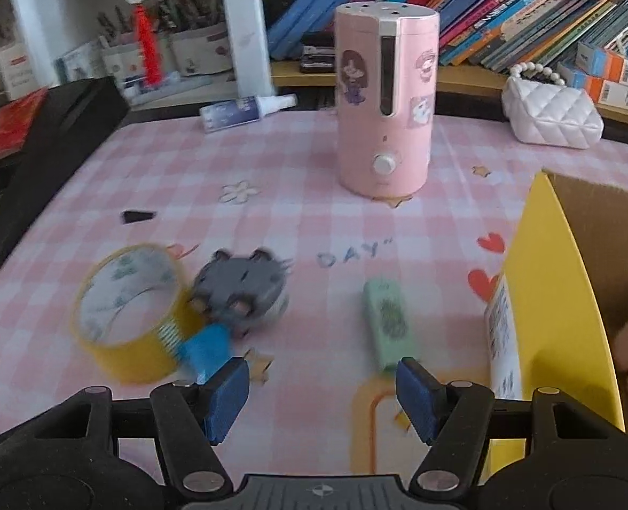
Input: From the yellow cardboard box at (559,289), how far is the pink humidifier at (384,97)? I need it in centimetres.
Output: 19.8 centimetres
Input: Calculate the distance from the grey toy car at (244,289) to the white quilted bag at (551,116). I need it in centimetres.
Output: 40.1 centimetres
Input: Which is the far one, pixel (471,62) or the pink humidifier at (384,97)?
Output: pixel (471,62)
